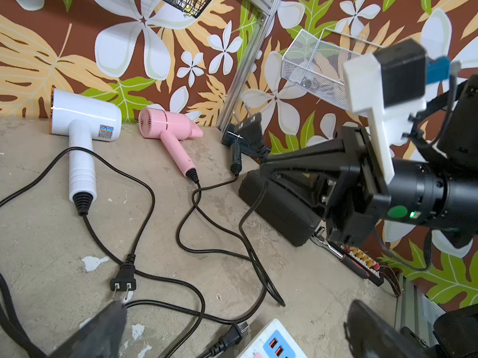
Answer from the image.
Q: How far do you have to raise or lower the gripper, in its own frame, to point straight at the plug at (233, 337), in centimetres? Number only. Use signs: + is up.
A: -18.4
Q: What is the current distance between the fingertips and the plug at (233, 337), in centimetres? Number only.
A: 21.0
